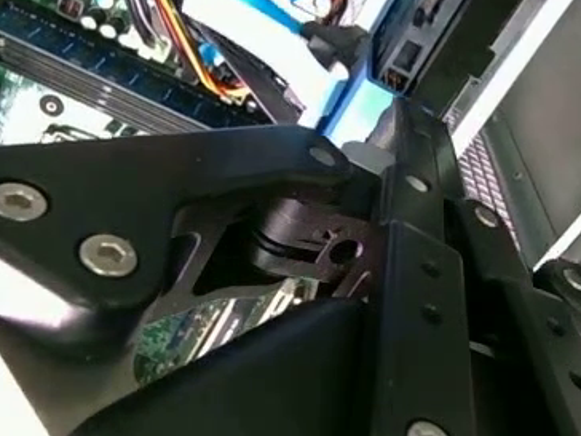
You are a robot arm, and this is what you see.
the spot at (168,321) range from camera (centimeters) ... 41
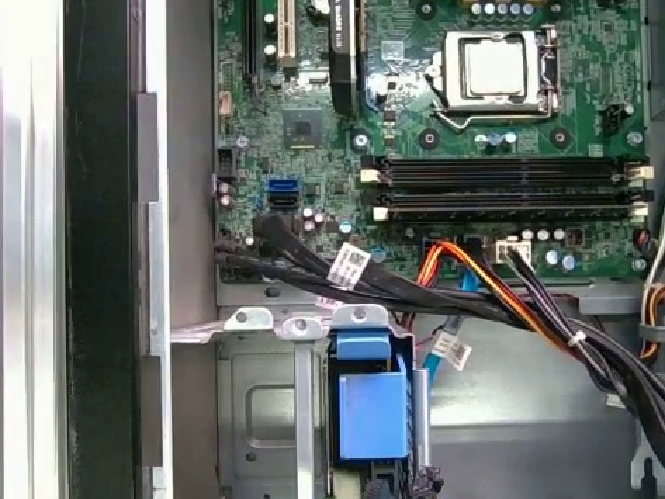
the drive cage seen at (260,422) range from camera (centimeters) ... 32
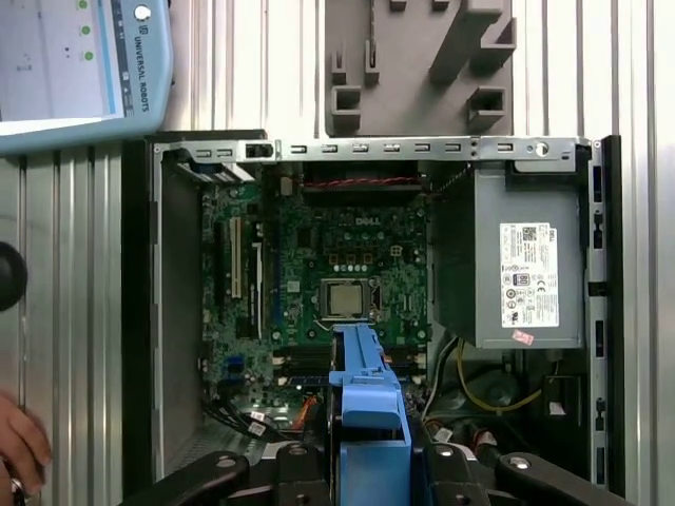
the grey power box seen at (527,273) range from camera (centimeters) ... 31
